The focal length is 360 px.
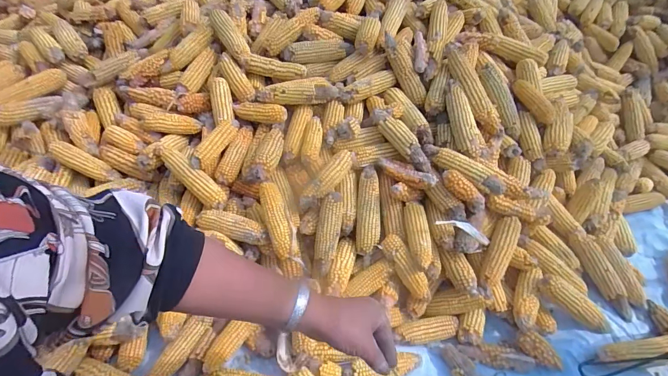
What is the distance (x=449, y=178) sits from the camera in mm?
754

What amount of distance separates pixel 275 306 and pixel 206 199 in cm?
43.8

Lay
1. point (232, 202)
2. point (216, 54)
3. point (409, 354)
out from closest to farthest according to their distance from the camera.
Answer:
1. point (409, 354)
2. point (232, 202)
3. point (216, 54)

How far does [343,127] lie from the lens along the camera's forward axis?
81.7cm

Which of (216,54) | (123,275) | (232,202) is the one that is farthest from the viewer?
(216,54)

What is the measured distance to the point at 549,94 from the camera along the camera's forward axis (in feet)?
3.281

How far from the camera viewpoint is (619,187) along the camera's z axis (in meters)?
0.978

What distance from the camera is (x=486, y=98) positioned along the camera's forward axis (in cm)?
84.7

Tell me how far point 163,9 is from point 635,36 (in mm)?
1611

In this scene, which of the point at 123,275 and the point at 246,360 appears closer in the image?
the point at 123,275

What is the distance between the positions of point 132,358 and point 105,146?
0.468 m

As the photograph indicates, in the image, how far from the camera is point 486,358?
2.369 ft

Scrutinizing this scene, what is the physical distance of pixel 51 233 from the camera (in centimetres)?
23.4

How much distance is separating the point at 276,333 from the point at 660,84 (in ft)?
5.021

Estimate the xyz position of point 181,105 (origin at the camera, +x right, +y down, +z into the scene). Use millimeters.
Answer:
(-360, -193, 849)

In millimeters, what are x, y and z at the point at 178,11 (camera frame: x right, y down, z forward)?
(-409, -464, 948)

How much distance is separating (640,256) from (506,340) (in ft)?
1.627

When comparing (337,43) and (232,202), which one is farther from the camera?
(337,43)

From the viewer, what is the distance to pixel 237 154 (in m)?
0.803

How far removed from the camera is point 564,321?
2.576 feet

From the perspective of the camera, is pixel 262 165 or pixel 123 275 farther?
pixel 262 165

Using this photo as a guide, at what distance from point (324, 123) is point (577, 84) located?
0.792m

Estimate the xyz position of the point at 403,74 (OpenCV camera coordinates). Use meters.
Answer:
(0.173, -0.281, 0.896)
